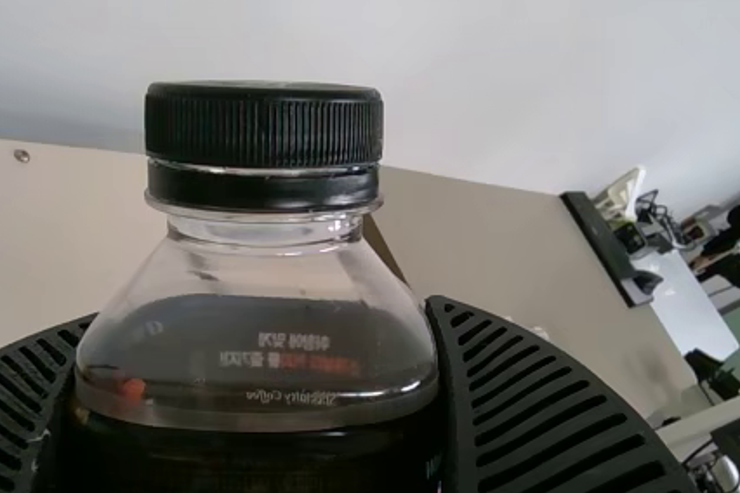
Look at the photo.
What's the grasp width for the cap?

1.8 cm

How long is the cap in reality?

3.6 cm

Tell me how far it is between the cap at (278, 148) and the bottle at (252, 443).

4.1 cm

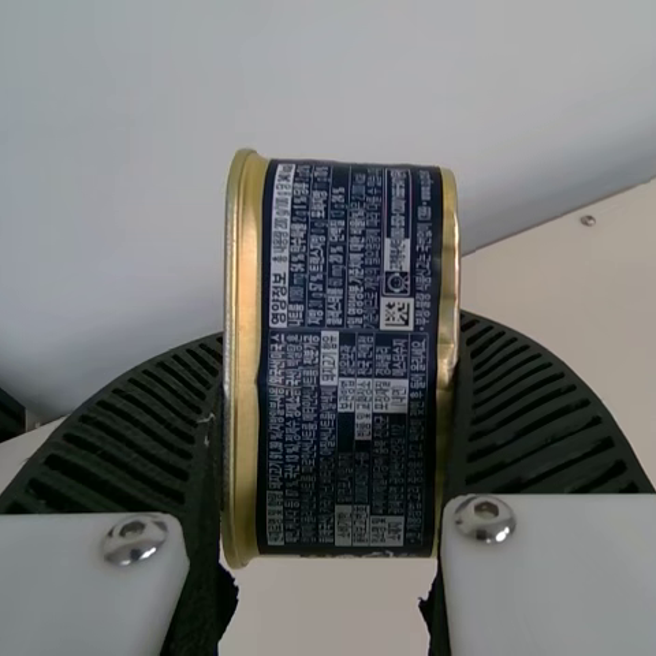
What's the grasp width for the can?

4.5 cm

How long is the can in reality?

7.9 cm

